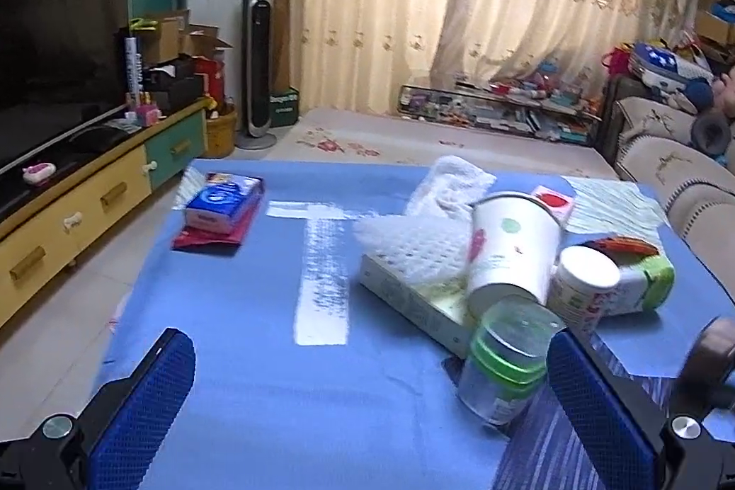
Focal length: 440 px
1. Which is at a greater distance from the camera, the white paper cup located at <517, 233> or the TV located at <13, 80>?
the TV
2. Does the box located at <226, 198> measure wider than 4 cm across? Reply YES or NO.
YES
